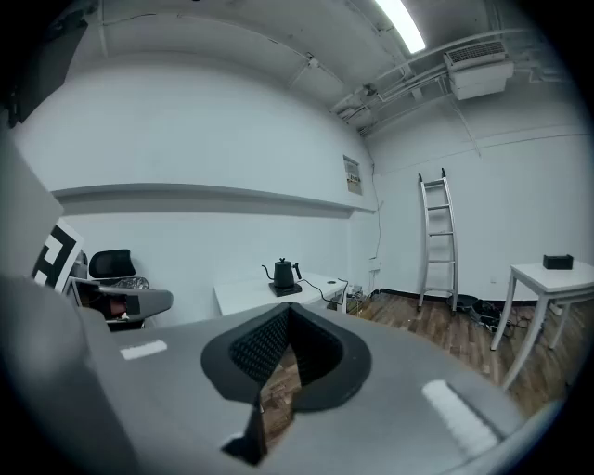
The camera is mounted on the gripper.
Point to the kettle, then give the depth in feet. -> 283,275, 3 ft
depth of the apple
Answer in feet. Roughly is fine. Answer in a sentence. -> I can't answer that: there isn't an apple in the photo.
